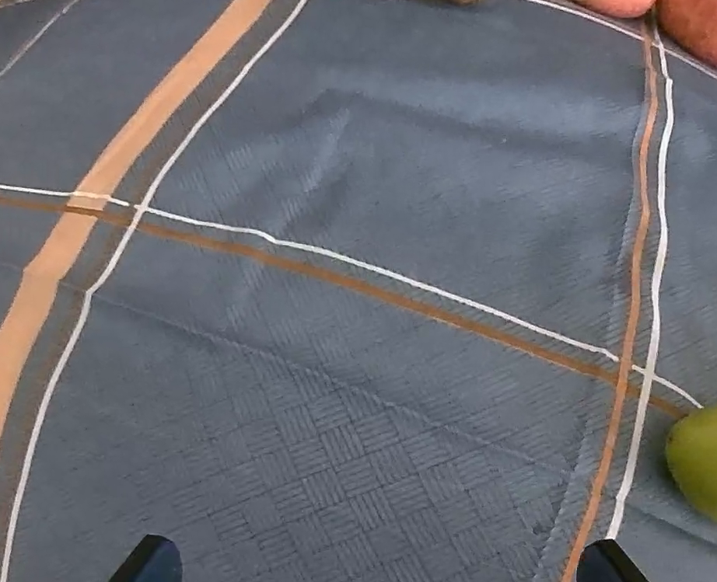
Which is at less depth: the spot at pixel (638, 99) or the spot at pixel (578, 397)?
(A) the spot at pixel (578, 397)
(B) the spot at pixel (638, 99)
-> (A)
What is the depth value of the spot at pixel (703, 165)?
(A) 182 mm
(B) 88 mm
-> (A)
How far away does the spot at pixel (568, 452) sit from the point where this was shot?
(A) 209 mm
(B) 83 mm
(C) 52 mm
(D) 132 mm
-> (D)
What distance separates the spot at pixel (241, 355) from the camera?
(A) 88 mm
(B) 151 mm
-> (B)
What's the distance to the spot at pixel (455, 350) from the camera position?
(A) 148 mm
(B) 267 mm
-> (A)
